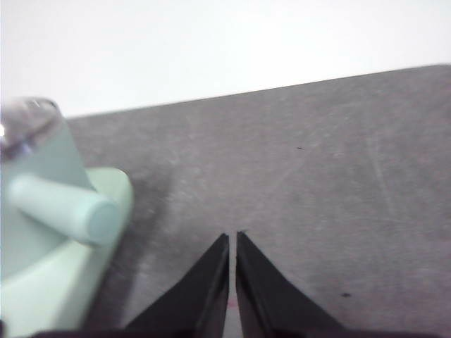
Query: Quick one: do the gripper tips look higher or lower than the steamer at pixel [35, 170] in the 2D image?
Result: lower
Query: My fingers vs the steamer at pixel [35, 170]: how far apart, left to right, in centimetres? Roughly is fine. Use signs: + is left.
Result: +14
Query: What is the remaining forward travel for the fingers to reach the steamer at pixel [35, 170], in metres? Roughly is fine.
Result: 0.11
